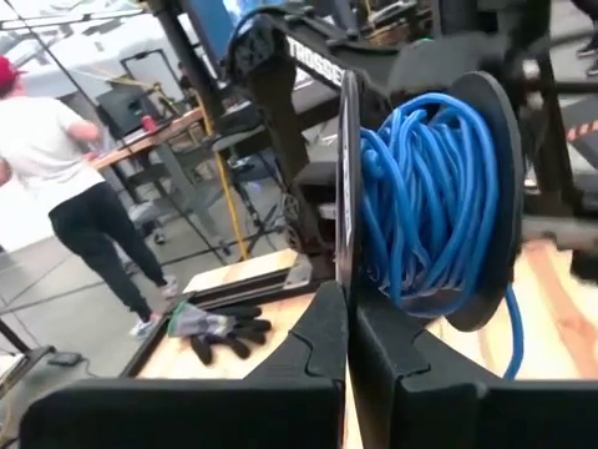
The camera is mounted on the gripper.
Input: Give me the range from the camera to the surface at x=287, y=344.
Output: Maybe 0.068 m.
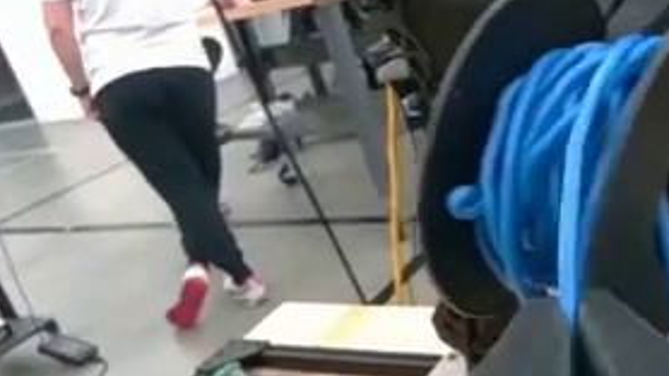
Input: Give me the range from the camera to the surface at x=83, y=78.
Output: Maybe 2.792 m.
